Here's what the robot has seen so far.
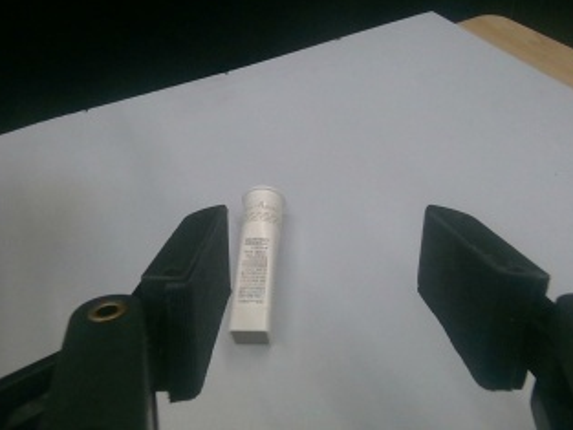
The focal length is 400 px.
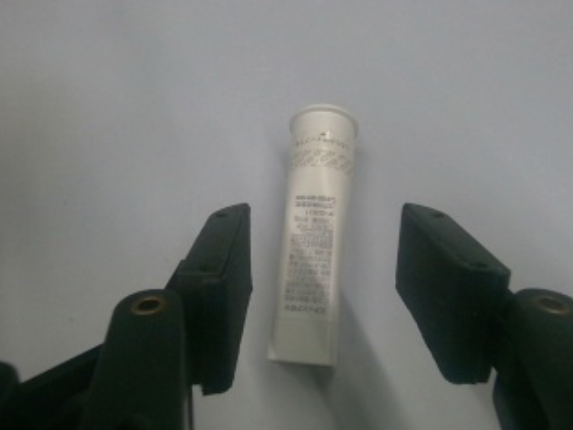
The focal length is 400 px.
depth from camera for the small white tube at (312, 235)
about 12.7cm
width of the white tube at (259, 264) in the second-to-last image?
about 1.9cm
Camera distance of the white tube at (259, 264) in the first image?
about 20.8cm
